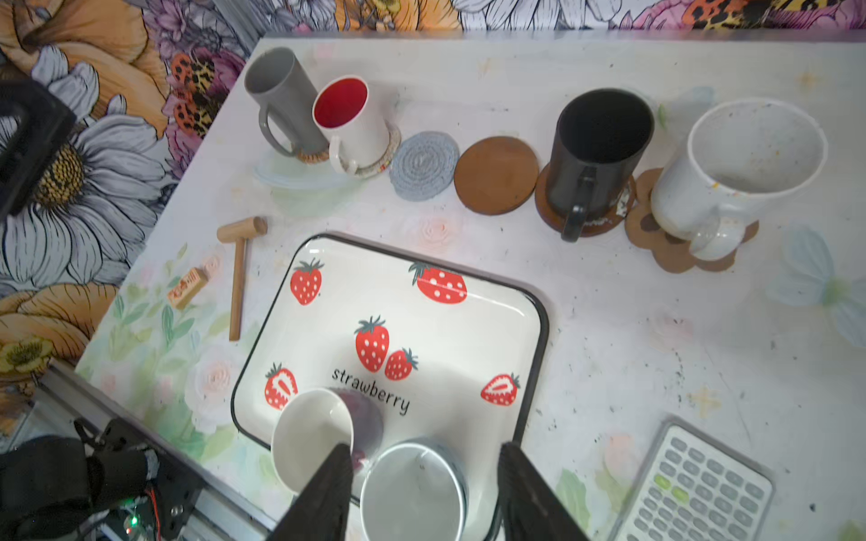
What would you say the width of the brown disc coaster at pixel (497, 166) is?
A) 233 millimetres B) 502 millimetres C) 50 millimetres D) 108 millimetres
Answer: D
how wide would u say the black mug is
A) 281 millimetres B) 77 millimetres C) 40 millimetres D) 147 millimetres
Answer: B
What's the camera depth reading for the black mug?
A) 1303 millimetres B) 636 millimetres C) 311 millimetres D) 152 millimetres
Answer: C
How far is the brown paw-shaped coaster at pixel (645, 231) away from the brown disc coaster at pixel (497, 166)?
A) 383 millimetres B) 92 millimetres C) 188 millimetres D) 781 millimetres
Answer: C
